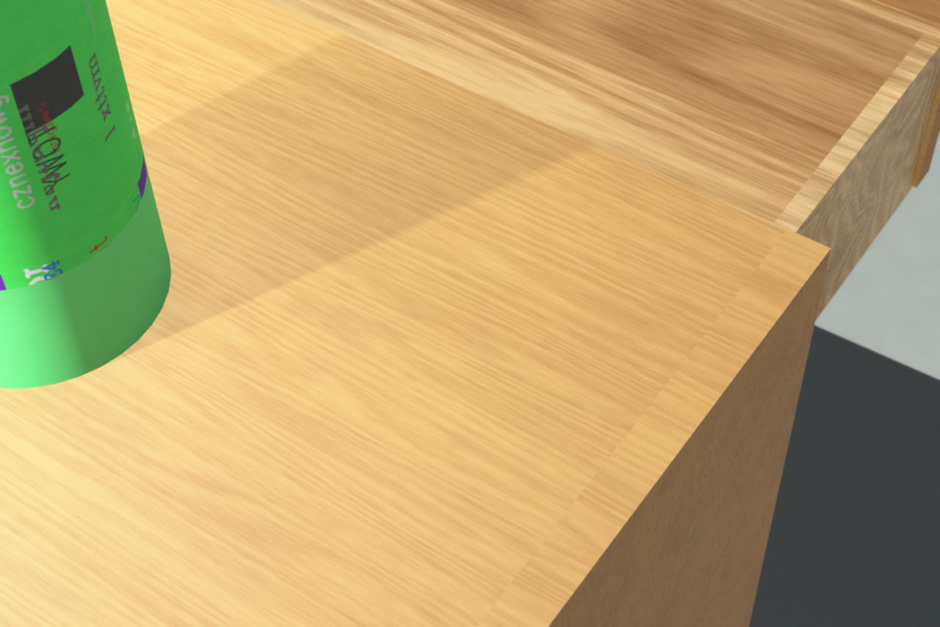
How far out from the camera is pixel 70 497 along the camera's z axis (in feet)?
1.336

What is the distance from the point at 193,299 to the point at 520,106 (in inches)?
10.24

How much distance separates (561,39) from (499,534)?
34.8 cm

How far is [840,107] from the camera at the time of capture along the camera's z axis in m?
0.623

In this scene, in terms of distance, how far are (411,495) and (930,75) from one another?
11.38 inches

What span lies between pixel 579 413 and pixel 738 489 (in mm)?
96

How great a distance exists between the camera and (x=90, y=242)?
1.330ft

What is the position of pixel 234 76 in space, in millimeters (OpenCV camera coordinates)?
(-78, -78, 516)

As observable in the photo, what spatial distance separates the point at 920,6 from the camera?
1.902ft

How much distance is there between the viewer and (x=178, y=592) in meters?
0.388

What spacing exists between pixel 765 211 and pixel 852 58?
0.069 m

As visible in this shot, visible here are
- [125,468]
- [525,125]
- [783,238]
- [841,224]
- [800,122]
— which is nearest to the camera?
[125,468]

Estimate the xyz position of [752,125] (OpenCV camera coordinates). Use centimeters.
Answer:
(11.9, -7.9, 65.8)

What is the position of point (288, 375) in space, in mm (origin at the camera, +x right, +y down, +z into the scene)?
(-50, 17, 432)

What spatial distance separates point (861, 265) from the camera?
2.239 m

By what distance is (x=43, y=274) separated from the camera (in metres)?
0.402

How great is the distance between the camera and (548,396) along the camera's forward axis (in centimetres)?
42.5

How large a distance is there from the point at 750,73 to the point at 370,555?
325mm

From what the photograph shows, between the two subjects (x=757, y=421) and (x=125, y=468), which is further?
(x=757, y=421)

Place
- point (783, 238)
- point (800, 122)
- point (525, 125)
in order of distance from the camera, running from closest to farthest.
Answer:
point (783, 238) → point (525, 125) → point (800, 122)

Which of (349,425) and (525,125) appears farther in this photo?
(525,125)

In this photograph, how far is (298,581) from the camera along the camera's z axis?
38.9cm
